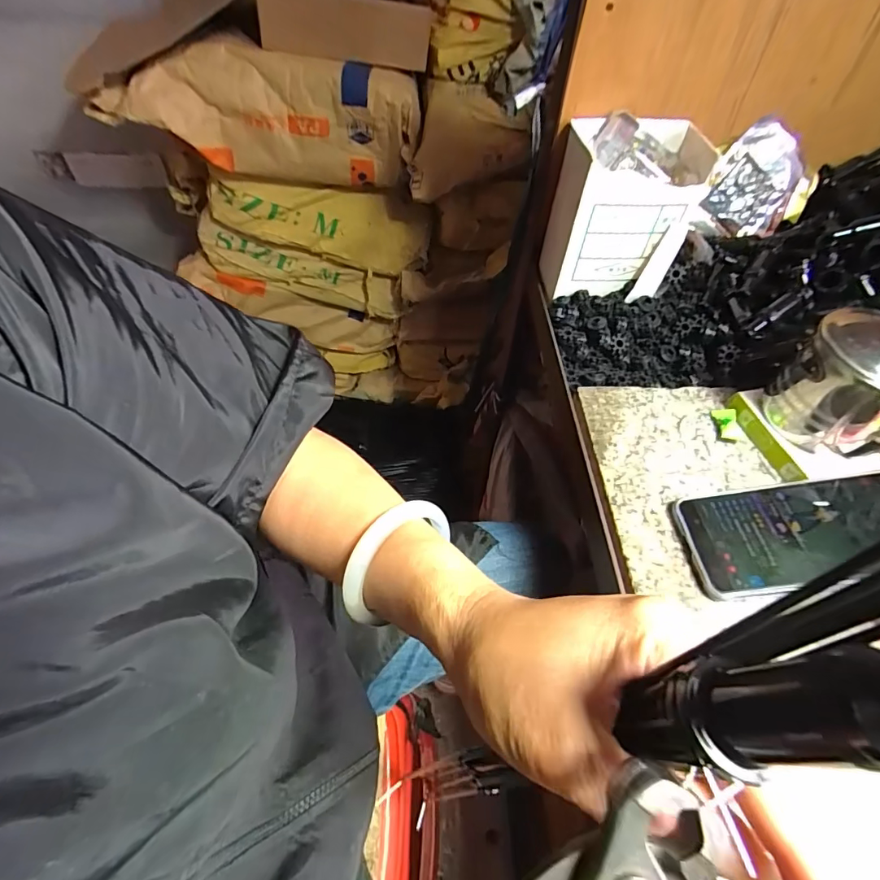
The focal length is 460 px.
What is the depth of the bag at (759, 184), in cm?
47.7
